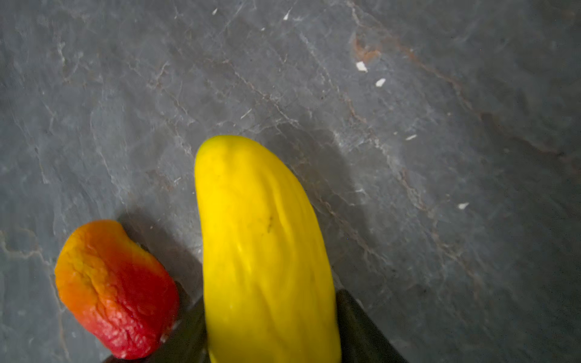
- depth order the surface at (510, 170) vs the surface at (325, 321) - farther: the surface at (510, 170)
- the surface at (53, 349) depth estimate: 14.4 cm
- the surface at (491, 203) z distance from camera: 9.8 cm
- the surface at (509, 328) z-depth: 9.2 cm
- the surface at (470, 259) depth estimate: 9.8 cm
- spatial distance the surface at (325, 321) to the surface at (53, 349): 20.4 cm
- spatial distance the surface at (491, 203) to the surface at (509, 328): 5.3 cm
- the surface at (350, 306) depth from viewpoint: 7.8 cm
